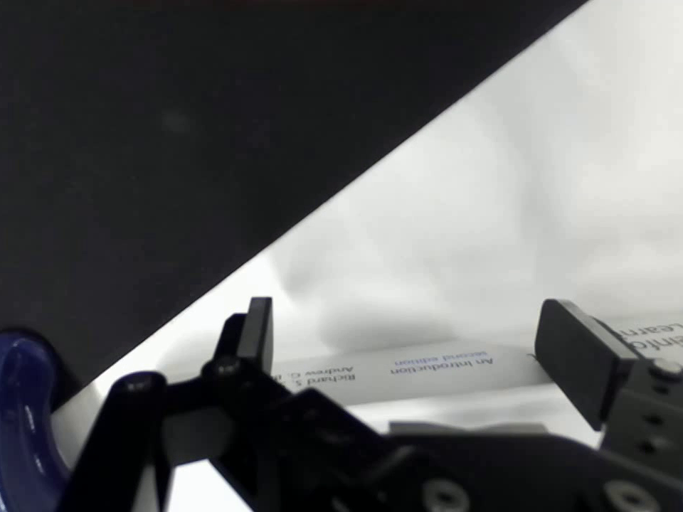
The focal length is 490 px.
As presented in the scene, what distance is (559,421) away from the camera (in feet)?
0.549

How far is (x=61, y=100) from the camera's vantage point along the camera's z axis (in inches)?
6.25

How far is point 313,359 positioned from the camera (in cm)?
18.4

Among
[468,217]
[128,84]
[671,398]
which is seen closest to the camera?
[671,398]

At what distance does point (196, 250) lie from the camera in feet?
0.568

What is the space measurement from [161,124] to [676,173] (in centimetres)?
18.6

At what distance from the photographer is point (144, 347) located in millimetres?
178

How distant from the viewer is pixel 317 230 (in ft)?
0.579

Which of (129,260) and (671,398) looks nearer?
(671,398)

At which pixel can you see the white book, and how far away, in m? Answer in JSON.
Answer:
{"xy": [451, 368], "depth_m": 0.174}

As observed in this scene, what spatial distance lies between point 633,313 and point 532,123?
0.277ft

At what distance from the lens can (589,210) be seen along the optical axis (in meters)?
0.186

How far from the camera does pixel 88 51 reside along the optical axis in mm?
157

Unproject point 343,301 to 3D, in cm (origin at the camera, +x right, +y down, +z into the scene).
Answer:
(0.0, 1.7, 18.3)

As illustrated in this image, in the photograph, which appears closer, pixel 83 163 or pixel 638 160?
pixel 83 163

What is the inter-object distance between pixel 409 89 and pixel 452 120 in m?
0.019

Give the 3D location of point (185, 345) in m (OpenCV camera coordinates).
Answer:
(-0.059, 0.034, 0.180)

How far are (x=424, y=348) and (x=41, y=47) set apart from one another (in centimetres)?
17.0

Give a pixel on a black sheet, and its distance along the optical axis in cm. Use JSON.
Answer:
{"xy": [109, 171], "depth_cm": 16.5}
